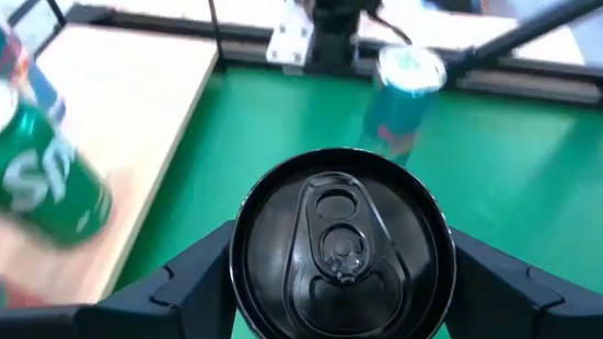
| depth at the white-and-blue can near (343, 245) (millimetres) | 85 |
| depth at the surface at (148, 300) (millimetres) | 60 |
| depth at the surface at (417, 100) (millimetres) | 271 |
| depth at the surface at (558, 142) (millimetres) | 418 |
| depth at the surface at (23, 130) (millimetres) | 193 |
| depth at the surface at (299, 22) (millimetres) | 474 |
